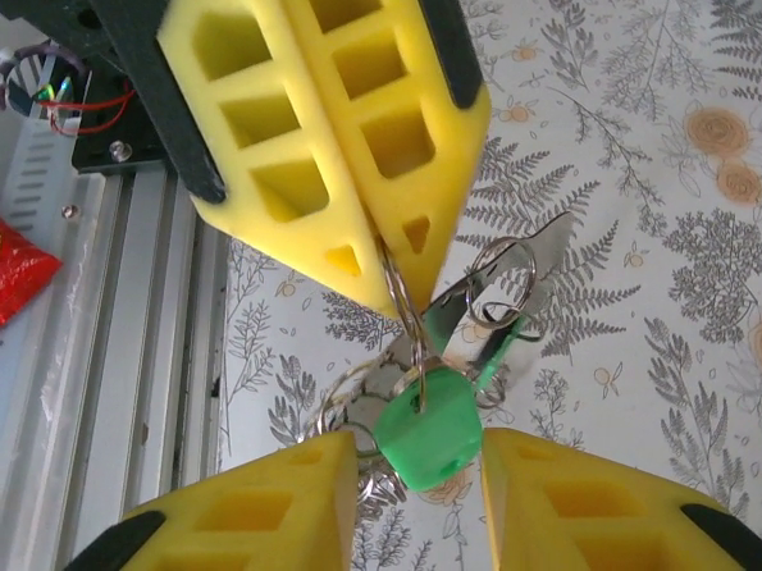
> How far past the fingertips, in the pointing direction, is the green-headed key located at (429, 433) in cm?
0.6 cm.
> What side-to-side motion aligns the claw with the green-headed key located at (429, 433) in cm?
Right: 0.2 cm.
